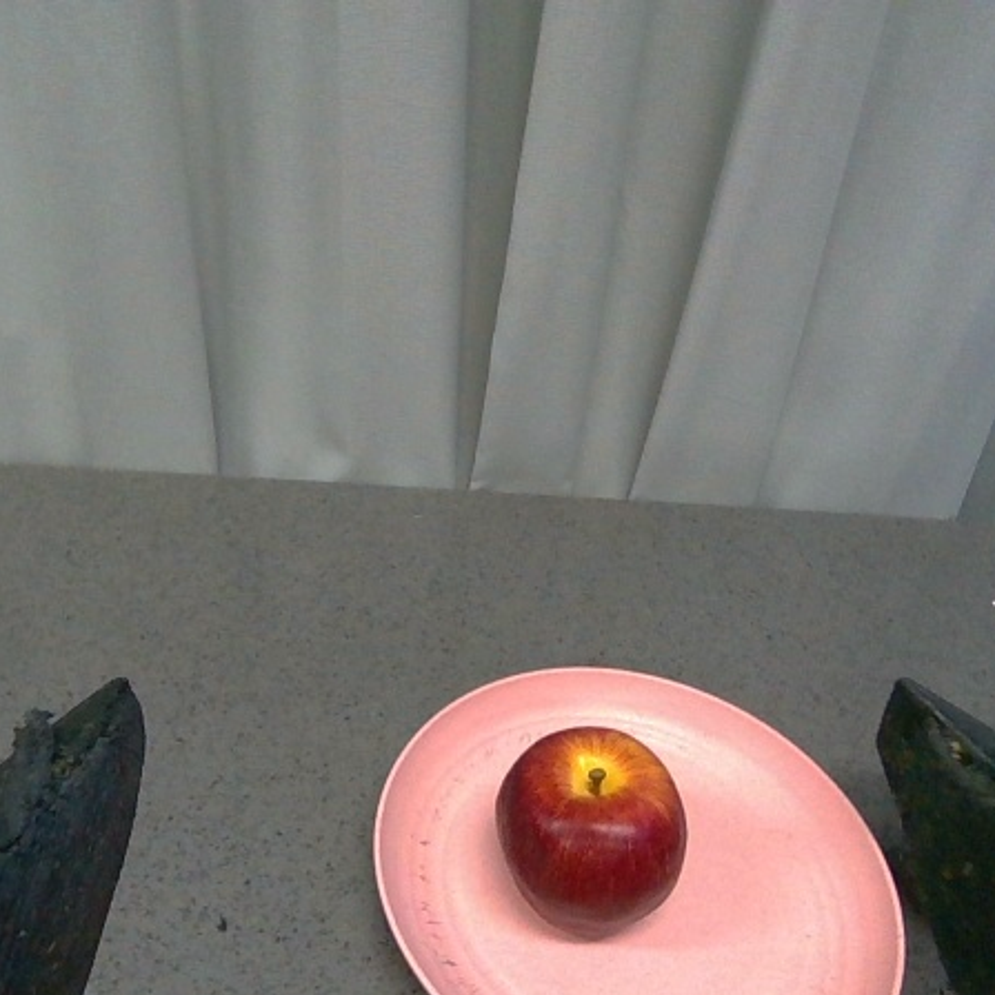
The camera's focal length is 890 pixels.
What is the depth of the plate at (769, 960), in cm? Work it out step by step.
Actual span ≈ 22.5 cm
Edge pixels: (376, 867), (887, 867)
Apparent span = 887 - 376 = 511 px
Distance = focal length × actual span / apparent span = 890 × 22.5 / 511 = 39.2 cm
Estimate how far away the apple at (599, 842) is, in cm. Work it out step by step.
Actual span ≈ 7.9 cm
Edge pixels: (549, 736), (636, 921)
Apparent span = √((636 - 549)² + (921 - 736)²) = 204 px
Distance = focal length × actual span / apparent span = 890 × 7.9 / 204 = 34.5 cm
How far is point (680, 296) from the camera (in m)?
0.62
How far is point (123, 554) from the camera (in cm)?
61.3
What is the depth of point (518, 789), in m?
0.37
